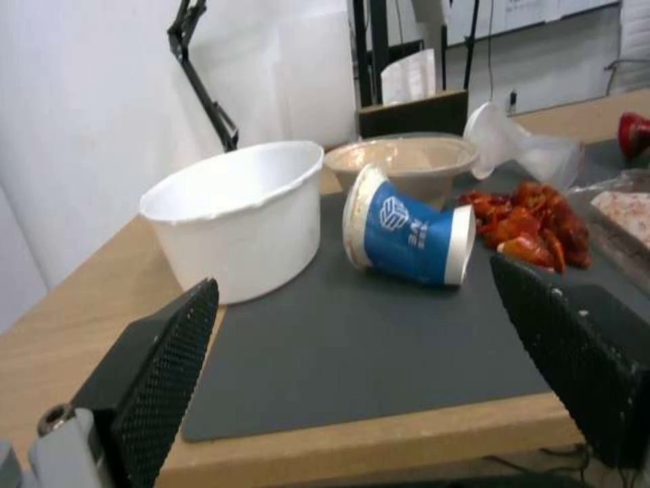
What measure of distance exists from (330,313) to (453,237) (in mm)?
128

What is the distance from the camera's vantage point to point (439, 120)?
69.3cm

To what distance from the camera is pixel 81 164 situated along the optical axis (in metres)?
0.862

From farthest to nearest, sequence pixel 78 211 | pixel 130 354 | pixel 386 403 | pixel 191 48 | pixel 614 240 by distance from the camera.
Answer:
1. pixel 78 211
2. pixel 191 48
3. pixel 614 240
4. pixel 386 403
5. pixel 130 354

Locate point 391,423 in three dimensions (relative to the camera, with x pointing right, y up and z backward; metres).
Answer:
(0.047, -0.090, -0.227)

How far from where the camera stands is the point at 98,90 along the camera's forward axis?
31.36 inches

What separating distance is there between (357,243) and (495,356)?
0.144 metres

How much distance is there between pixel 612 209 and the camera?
34.7 cm

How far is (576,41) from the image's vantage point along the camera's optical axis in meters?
2.640

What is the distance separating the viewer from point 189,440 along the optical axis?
0.255m

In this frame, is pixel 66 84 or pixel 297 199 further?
pixel 66 84

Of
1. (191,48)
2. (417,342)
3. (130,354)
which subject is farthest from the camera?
(191,48)

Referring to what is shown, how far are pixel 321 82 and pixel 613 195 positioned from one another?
546mm

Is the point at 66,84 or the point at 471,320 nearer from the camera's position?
the point at 471,320

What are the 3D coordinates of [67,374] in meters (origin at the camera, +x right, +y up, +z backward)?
(-0.270, -0.098, -0.346)

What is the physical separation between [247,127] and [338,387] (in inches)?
26.37

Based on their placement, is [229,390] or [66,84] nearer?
[229,390]

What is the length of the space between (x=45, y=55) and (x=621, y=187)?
43.78 inches

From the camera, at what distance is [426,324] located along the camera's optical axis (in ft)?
0.954

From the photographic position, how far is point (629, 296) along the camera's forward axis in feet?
0.895

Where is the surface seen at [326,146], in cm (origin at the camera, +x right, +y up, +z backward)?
(0.8, 18.4, -79.0)

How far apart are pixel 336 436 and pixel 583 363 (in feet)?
0.582

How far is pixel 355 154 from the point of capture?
518mm
